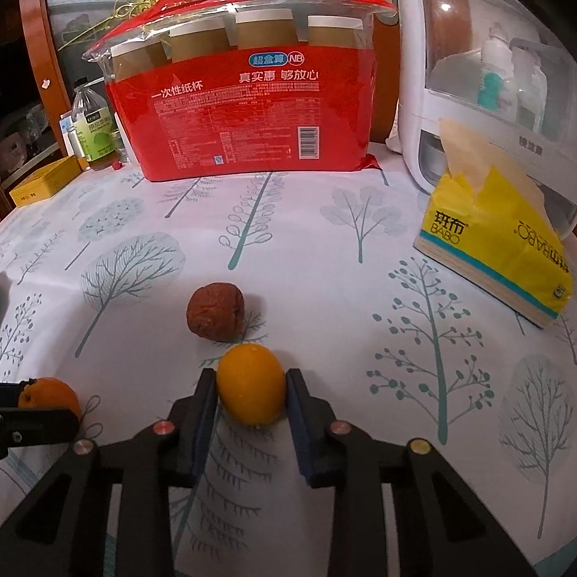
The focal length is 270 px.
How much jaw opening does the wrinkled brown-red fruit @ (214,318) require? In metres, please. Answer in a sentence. The wrinkled brown-red fruit @ (214,318) has a width of 0.030 m.
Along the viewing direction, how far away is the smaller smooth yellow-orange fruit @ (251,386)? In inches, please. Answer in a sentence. In this image, the depth of the smaller smooth yellow-orange fruit @ (251,386) is roughly 4.0 in.
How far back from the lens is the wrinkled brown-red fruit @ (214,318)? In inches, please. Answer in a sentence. Measured from the camera, the wrinkled brown-red fruit @ (214,318) is 5.2 in away.
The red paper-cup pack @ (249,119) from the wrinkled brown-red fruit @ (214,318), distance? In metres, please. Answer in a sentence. Between the red paper-cup pack @ (249,119) and the wrinkled brown-red fruit @ (214,318), the distance is 0.213 m.
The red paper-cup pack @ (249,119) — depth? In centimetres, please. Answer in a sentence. Looking through the camera, the red paper-cup pack @ (249,119) is about 22.4 cm away.
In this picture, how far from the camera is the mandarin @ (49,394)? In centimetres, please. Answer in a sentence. From the lens, the mandarin @ (49,394) is about 10.6 cm away.
